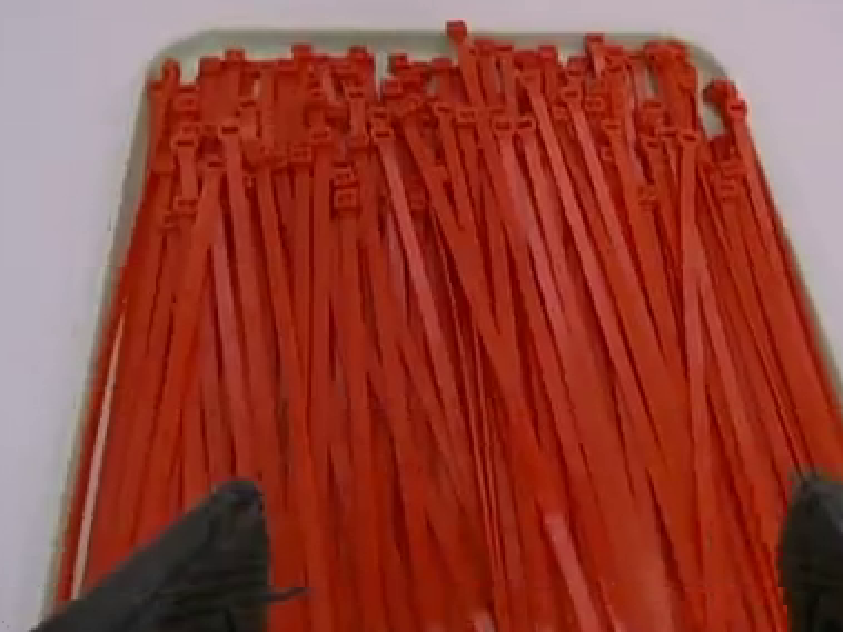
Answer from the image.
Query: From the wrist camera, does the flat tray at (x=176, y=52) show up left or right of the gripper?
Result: left
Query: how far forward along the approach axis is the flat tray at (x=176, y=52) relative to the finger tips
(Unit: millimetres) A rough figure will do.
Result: 301
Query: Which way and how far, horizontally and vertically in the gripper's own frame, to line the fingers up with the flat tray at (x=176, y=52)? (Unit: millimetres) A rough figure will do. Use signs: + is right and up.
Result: [-152, -35]
